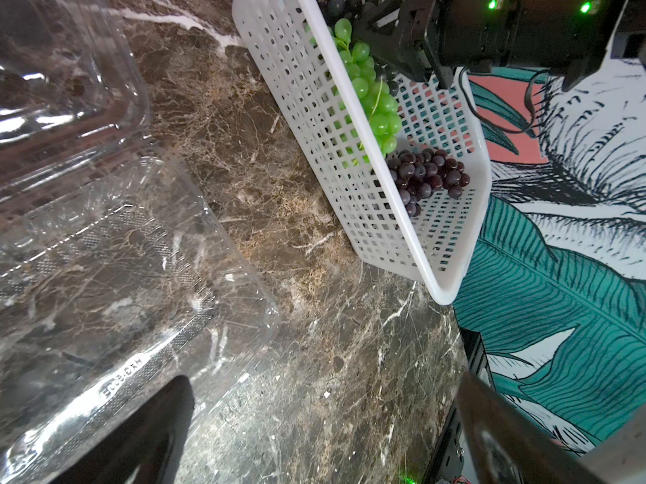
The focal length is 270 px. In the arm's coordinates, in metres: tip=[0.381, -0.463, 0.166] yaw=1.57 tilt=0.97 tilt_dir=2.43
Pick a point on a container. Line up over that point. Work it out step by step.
Container: pixel (104, 293)
Going straight down, the gripper lands at: (185, 341)
Error right in the image ≈ -0.050 m
Error up in the image ≈ 0.031 m
Image right, in the arm's axes = (cos(yaw), sin(yaw)) = (cos(1.57), sin(1.57)) = (0.001, 1.000)
Image up, in the arm's axes = (-sin(yaw), cos(yaw)) = (-1.000, 0.001)
Move = error right * image right + error up * image up = -0.050 * (0.001, 1.000) + 0.031 * (-1.000, 0.001) = (-0.031, -0.050) m
Target = tip + move = (0.381, -0.463) + (-0.031, -0.050) = (0.350, -0.513) m
Length of the move = sqrt((-0.031)^2 + (-0.050)^2) = 0.059 m
Lined up to begin with (within 0.02 m)? 0.059 >= 0.02, so no
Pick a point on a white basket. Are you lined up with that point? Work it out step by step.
White basket: pixel (446, 125)
Going straight down, the gripper lands at: (185, 341)
Error right in the image ≈ 0.296 m
Error up in the image ≈ 0.251 m
Image right, in the arm's axes = (cos(yaw), sin(yaw)) = (cos(1.57), sin(1.57)) = (0.001, 1.000)
Image up, in the arm's axes = (-sin(yaw), cos(yaw)) = (-1.000, 0.001)
Move = error right * image right + error up * image up = 0.296 * (0.001, 1.000) + 0.251 * (-1.000, 0.001) = (-0.251, 0.296) m
Target = tip + move = (0.381, -0.463) + (-0.251, 0.296) = (0.130, -0.167) m
Length of the move = sqrt((-0.251)^2 + 0.296^2) = 0.388 m
Lined up (within 0.02 m)? 0.388 >= 0.02, so no
